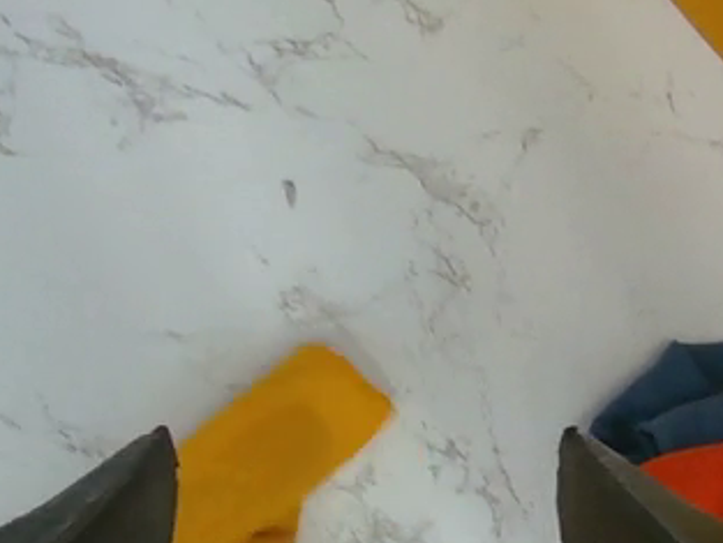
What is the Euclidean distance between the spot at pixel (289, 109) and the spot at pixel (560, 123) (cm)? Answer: 12.4 centimeters
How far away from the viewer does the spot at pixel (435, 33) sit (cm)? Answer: 42.9 centimeters
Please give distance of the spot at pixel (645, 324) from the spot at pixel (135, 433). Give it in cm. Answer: 22.1 centimeters
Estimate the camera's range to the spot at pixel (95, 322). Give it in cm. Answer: 37.8 centimeters
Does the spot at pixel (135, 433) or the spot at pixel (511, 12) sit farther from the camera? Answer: the spot at pixel (511, 12)
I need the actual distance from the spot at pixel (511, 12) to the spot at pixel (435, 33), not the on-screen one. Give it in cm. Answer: 3.9 centimeters
